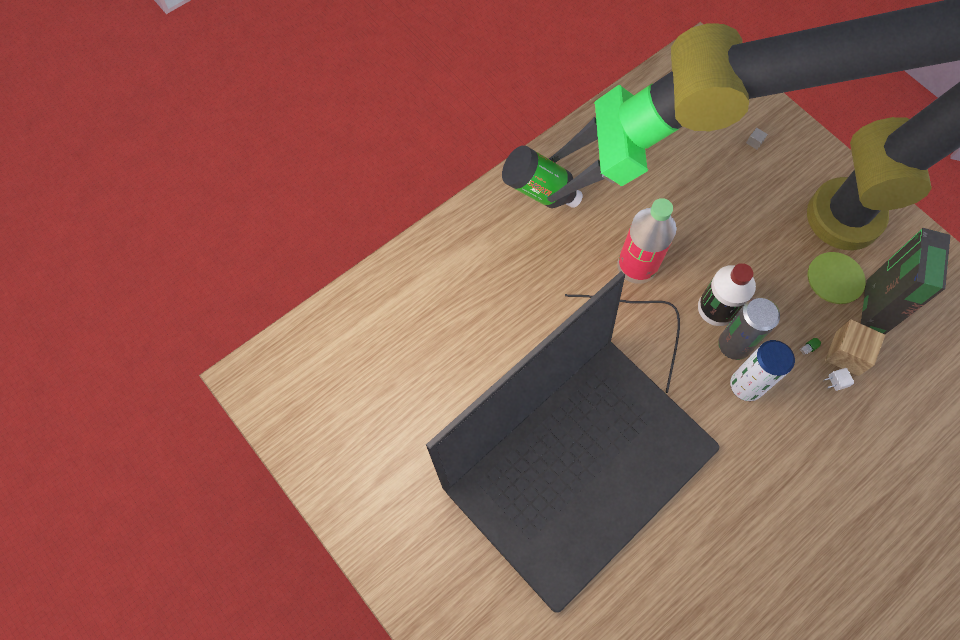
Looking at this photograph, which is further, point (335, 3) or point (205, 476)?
point (335, 3)

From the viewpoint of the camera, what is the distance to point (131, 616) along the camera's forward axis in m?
1.956

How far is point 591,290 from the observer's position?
130.6 centimetres

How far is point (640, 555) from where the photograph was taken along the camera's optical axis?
114.9 centimetres

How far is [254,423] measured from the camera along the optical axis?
3.991ft

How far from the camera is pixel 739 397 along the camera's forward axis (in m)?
1.232

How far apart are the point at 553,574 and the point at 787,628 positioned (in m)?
0.332

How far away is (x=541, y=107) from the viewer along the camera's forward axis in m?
2.536

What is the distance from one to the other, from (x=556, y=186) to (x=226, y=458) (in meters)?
1.289

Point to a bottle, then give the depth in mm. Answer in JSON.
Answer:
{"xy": [647, 242], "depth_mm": 1188}

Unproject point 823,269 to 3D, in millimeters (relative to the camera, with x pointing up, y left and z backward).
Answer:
(83, -565, -1319)

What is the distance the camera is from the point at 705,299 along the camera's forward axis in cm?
125.4

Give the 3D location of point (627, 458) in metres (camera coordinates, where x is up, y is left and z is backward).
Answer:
(-0.205, -0.219, -1.190)

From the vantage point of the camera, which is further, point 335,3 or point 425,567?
point 335,3

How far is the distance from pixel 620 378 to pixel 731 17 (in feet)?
6.303

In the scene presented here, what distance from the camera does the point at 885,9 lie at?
2701mm

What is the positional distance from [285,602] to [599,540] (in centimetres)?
111.8

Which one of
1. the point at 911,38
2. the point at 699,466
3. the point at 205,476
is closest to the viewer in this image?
the point at 911,38
